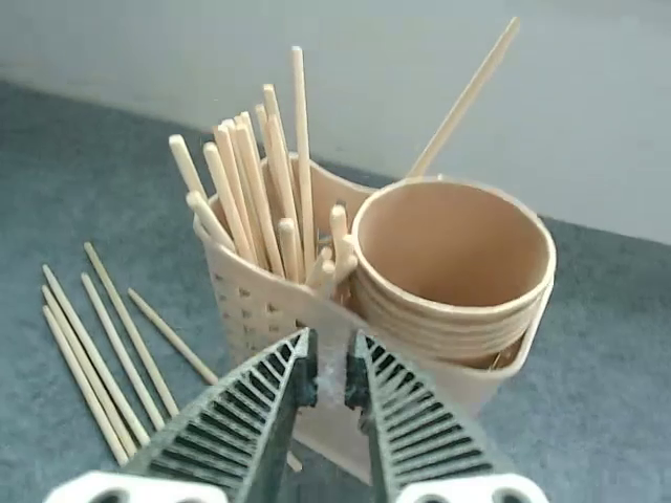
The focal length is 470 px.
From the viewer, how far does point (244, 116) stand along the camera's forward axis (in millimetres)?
204

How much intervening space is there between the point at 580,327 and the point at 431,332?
0.895 ft

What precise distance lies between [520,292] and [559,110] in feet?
0.933

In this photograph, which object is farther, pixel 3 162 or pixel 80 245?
pixel 3 162

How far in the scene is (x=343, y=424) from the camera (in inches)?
9.81

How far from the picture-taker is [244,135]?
7.86 inches

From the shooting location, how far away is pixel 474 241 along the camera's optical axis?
21.1 cm

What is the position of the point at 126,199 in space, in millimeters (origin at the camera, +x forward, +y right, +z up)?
(441, -206, 49)

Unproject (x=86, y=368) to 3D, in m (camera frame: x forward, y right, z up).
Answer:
(0.313, -0.172, -0.076)

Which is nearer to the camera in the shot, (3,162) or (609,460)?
(609,460)

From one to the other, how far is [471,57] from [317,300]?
311 mm

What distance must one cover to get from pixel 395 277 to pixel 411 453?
14.8 cm

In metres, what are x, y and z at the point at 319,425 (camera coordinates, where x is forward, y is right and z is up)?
(0.270, -0.016, -0.099)

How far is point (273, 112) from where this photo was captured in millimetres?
209

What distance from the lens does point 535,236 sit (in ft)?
0.594

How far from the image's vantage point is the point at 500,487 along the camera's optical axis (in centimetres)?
7.4

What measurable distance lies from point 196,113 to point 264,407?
501 mm

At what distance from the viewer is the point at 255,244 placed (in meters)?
0.220

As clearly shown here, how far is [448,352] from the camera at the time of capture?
0.545 ft

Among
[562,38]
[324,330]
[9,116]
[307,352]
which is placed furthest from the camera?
[9,116]

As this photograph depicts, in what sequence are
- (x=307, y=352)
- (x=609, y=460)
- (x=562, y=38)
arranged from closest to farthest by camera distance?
(x=307, y=352) < (x=609, y=460) < (x=562, y=38)

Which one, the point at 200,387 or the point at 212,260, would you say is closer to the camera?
the point at 212,260

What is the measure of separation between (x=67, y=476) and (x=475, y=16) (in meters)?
0.424
